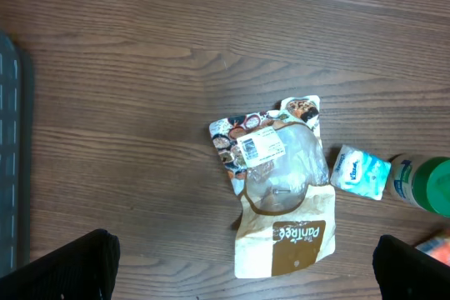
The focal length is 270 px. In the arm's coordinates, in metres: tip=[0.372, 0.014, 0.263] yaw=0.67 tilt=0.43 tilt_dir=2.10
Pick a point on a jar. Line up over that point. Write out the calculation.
Jar: at (437, 182)
Spot straight below the gripper: (230, 171)
Offset right in the image ≈ 0.224 m
Offset up in the image ≈ -0.007 m
Image right, in the arm's axes = (cos(yaw), sin(yaw)) = (cos(0.67), sin(0.67)) = (0.784, 0.621)
Image up, in the arm's axes = (-sin(yaw), cos(yaw)) = (-0.621, 0.784)
Move = offset right × image right + offset up × image up = 0.224 × (0.784, 0.621) + (-0.007) × (-0.621, 0.784) = (0.180, 0.134) m
Target = tip + move = (0.372, 0.014) + (0.180, 0.134) = (0.552, 0.148) m
Length of the move = √(0.180² + 0.134²) = 0.224 m
Already lined up (within 0.02 m)? 0.224 ≥ 0.02, so no
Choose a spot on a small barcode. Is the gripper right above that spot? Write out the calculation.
Small barcode: at (252, 154)
Spot straight below the gripper: (230, 171)
Offset right in the image ≈ 0.025 m
Offset up in the image ≈ 0.021 m
Image right, in the arm's axes = (cos(yaw), sin(yaw)) = (cos(0.67), sin(0.67)) = (0.784, 0.621)
Image up, in the arm's axes = (-sin(yaw), cos(yaw)) = (-0.621, 0.784)
Move = offset right × image right + offset up × image up = 0.025 × (0.784, 0.621) + 0.021 × (-0.621, 0.784) = (0.007, 0.032) m
Target = tip + move = (0.372, 0.014) + (0.007, 0.032) = (0.379, 0.046) m
Length of the move = √(0.007² + 0.032²) = 0.033 m
Lined up (within 0.02 m)? 0.033 ≥ 0.02, so no
